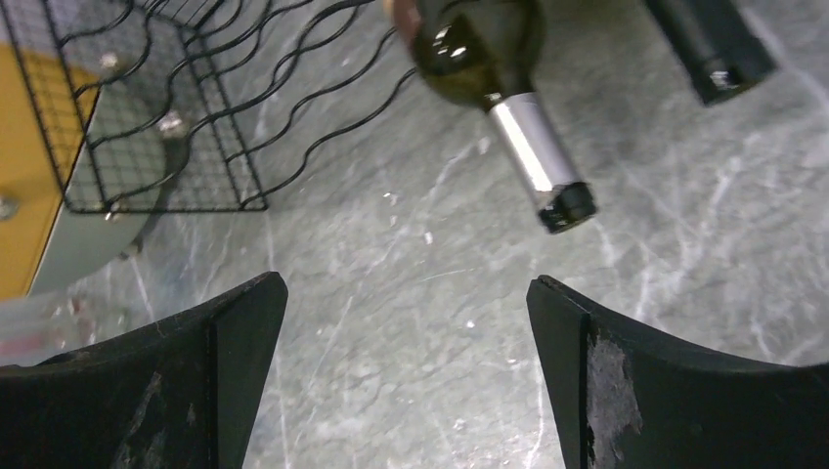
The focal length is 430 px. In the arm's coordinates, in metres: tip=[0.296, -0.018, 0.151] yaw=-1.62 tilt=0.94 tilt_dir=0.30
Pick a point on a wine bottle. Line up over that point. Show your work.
Wine bottle: pixel (473, 39)
Going straight down, the gripper lands at: (510, 258)
Gap right in the picture: about 0.001 m
Gap up in the picture: about 0.114 m
Picture right, in the arm's axes = (cos(yaw), sin(yaw)) = (cos(-1.62), sin(-1.62)) = (-0.049, -0.999)
Picture up, in the arm's axes = (-sin(yaw), cos(yaw)) = (0.999, -0.049)
Move = gap right * picture right + gap up * picture up = 0.001 * (-0.049, -0.999) + 0.114 * (0.999, -0.049) = (0.114, -0.007) m
New position = tip + move = (0.296, -0.018) + (0.114, -0.007) = (0.410, -0.025) m
Distance to move = sqrt(0.114^2 + (-0.007)^2) = 0.114 m
Already lined up (within 0.02 m)? 0.114 >= 0.02, so no
